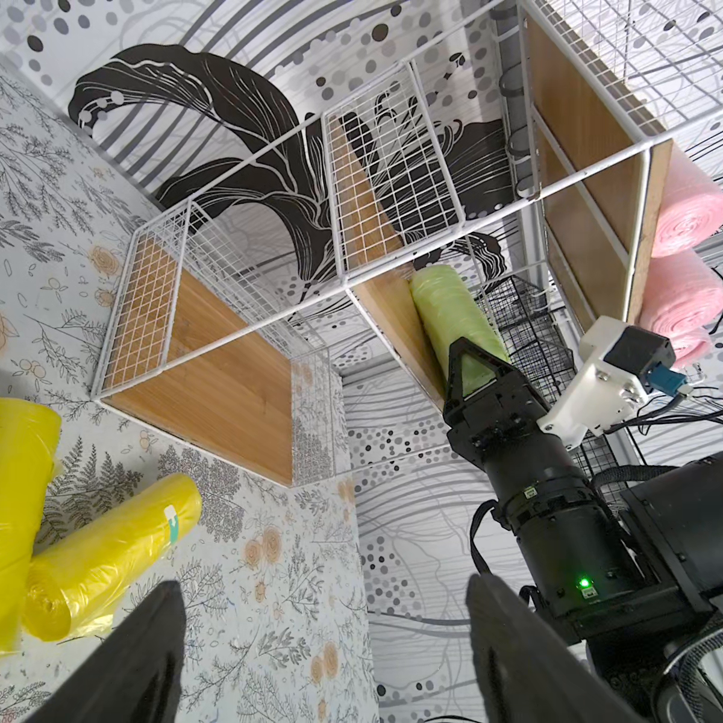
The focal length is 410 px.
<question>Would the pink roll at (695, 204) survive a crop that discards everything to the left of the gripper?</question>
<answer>yes</answer>
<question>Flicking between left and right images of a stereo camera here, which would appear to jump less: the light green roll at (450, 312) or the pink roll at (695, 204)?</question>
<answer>the light green roll</answer>
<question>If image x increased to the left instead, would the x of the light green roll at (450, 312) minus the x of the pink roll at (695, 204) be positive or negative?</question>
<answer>positive</answer>
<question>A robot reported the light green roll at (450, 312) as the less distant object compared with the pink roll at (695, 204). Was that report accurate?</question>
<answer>no</answer>
